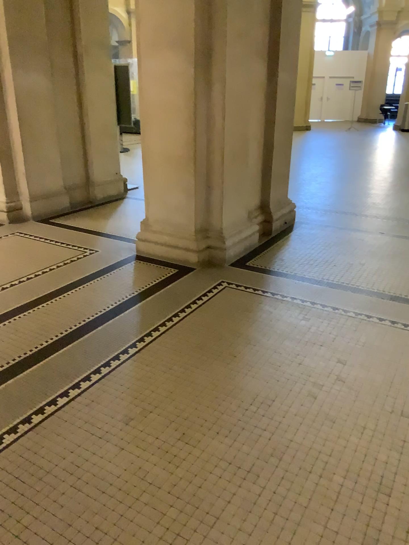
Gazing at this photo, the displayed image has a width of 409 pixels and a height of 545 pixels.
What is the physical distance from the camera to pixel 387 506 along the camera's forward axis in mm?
1734

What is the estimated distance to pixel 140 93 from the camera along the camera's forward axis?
3910 millimetres

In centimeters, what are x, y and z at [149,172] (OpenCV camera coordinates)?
(-50, -87, 418)

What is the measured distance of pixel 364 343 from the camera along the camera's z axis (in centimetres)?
285

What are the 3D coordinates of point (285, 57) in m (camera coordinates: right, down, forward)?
(0.82, -2.11, 4.56)

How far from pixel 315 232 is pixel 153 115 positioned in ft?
7.09

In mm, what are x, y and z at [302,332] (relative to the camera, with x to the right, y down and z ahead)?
(652, 433, 2982)

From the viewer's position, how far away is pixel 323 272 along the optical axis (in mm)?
3943

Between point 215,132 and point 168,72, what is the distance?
0.61 meters

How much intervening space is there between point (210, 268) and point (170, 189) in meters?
0.80

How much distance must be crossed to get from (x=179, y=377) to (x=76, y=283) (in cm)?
155

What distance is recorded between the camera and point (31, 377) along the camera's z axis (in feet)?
8.21

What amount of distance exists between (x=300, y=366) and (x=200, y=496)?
3.50 ft

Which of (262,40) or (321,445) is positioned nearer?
(321,445)

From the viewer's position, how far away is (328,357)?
2.69 metres

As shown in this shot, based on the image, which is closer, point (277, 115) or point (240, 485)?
point (240, 485)

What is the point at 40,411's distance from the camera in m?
2.24

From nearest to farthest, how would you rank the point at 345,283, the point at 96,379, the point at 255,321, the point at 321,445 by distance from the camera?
the point at 321,445
the point at 96,379
the point at 255,321
the point at 345,283

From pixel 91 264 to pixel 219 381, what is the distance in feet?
6.72

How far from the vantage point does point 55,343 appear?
2828 mm

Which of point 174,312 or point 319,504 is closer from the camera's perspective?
point 319,504

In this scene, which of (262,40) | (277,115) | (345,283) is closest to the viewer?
(345,283)

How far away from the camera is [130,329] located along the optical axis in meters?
3.00
